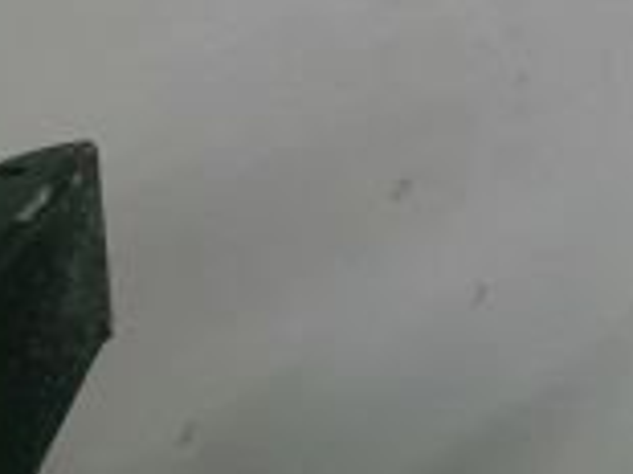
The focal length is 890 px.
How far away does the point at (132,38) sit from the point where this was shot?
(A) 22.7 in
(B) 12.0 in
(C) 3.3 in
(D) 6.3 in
D
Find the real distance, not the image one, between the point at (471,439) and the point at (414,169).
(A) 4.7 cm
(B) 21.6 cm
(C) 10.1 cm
A
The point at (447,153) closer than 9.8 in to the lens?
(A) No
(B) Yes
B
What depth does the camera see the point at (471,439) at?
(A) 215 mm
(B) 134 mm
B
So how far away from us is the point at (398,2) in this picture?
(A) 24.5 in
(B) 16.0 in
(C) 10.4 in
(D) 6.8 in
D
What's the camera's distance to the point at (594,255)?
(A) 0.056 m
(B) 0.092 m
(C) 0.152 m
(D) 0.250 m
C
